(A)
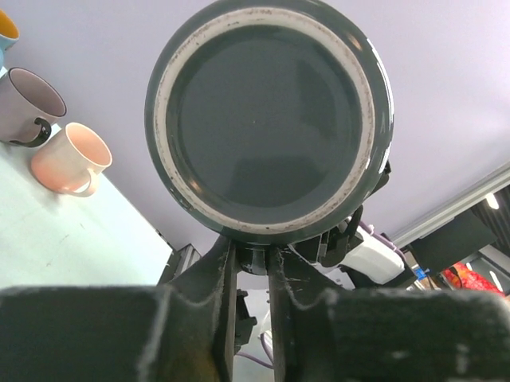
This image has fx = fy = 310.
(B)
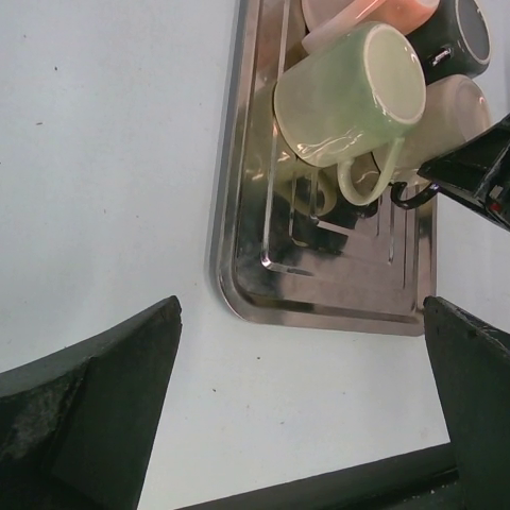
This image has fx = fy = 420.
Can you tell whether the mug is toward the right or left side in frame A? left
